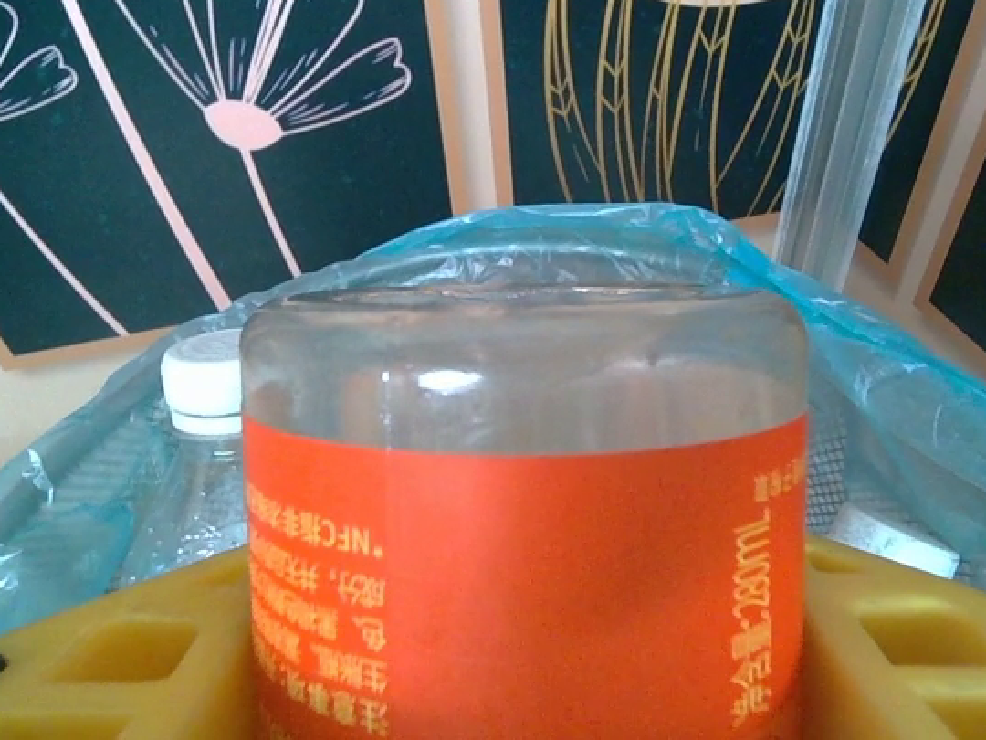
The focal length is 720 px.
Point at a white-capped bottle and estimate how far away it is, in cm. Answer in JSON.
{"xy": [205, 412], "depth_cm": 17.7}
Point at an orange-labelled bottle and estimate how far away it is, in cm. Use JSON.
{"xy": [524, 485], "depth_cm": 5.6}
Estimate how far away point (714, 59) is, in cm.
46.2
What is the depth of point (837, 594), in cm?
7.1
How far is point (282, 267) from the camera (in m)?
0.486
